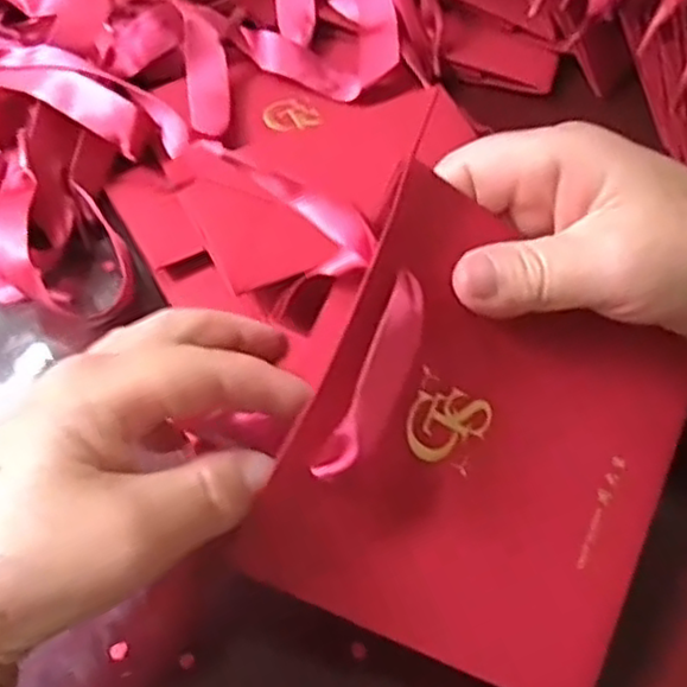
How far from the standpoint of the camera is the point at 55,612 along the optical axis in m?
0.179

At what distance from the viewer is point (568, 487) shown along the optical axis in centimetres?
27.1

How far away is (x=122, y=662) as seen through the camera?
27.4 centimetres

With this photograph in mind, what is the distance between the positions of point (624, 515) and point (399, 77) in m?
0.239

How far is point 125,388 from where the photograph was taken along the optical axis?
201 millimetres

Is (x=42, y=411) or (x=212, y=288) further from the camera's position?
(x=212, y=288)

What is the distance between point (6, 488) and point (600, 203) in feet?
0.632

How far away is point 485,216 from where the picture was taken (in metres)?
0.265

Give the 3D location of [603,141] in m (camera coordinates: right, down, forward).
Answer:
(0.081, -0.063, 0.255)

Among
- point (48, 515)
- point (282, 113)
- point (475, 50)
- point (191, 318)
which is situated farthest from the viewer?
point (475, 50)

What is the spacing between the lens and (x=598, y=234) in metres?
0.244

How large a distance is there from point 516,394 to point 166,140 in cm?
20.4

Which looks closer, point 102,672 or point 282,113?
point 102,672

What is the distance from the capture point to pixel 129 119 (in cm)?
35.9

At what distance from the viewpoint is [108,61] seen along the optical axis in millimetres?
404

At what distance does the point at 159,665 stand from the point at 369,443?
4.80 inches

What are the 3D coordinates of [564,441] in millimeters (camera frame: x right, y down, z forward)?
(75, 34, 271)

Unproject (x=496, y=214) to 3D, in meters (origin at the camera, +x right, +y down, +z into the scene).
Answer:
(0.050, -0.042, 0.266)

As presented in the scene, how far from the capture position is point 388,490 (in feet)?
0.790

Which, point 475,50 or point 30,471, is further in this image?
point 475,50

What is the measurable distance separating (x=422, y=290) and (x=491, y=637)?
0.115m

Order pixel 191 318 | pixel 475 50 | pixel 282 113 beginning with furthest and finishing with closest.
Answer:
pixel 475 50, pixel 282 113, pixel 191 318

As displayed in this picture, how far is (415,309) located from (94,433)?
0.333 feet
